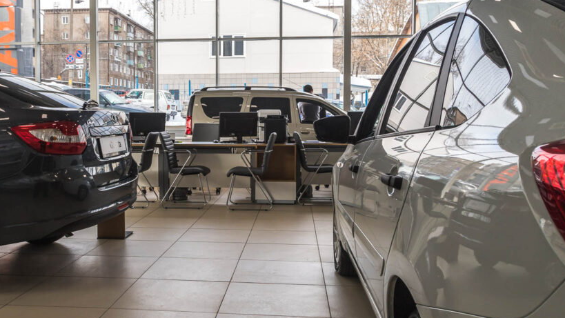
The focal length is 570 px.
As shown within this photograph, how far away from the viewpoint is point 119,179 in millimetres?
3636

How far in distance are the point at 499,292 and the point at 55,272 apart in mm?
3433

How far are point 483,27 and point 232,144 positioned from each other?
6.01m

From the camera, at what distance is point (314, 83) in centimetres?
1248

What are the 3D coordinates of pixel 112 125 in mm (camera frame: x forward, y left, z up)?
(3683, 1124, 218)

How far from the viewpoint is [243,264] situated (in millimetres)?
4115

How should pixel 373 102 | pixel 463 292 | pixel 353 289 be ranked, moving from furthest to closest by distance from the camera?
pixel 353 289, pixel 373 102, pixel 463 292

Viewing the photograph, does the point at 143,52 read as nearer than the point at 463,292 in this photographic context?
No

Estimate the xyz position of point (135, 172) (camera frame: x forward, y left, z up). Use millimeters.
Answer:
(4014, 1050, -99)

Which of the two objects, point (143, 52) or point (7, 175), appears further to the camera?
point (143, 52)

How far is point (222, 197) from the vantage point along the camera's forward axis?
8057 millimetres

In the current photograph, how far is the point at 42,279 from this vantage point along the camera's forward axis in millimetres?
3606

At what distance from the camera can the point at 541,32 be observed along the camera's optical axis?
117cm

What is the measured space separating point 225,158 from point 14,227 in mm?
4582

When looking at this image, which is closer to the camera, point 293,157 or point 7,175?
point 7,175

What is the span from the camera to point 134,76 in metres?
12.6

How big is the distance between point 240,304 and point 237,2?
1015 centimetres

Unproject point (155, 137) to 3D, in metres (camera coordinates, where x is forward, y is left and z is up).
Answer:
(6.69, 1.51, 0.25)

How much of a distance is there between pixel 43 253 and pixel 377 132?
308 centimetres

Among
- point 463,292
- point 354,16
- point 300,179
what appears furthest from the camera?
point 354,16

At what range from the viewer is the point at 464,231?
1070 millimetres

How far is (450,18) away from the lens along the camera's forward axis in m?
1.76

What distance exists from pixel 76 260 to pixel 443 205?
3.49m
